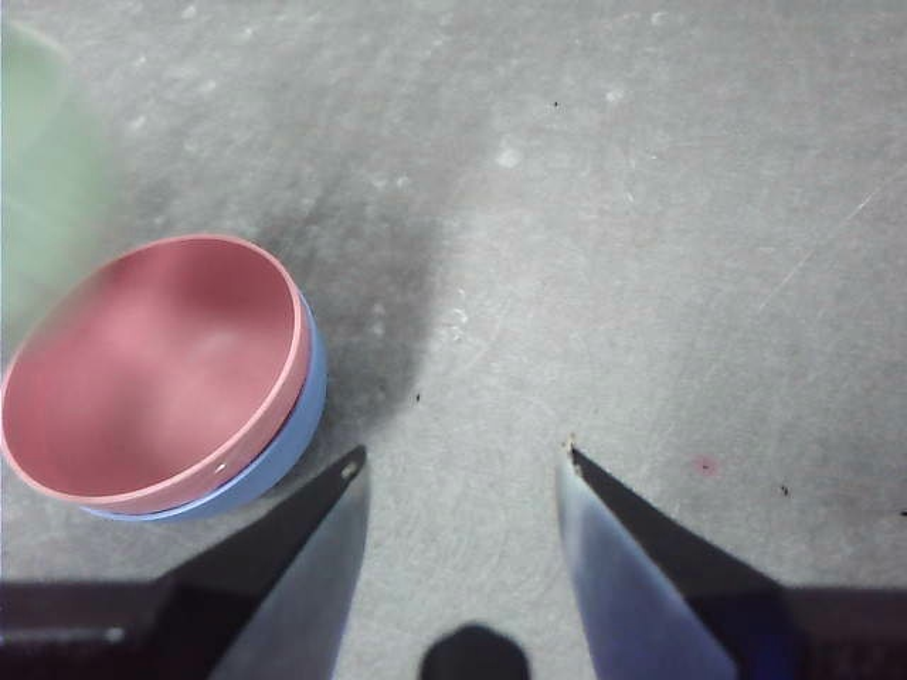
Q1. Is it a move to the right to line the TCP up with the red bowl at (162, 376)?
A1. No.

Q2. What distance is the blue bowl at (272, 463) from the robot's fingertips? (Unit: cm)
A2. 18.1 centimeters.

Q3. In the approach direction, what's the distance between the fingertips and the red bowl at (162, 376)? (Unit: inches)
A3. Still 9.0 inches.

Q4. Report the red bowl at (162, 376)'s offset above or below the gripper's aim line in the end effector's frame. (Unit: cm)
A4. Move the gripper 8.4 centimeters down.

